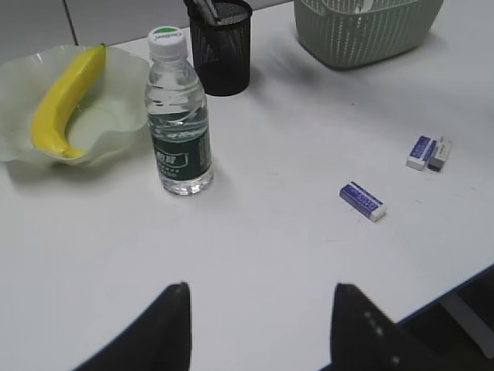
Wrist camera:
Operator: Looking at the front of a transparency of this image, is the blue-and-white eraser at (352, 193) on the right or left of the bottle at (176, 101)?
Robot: Right
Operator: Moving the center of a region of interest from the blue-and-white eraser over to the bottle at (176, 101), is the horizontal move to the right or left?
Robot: Left
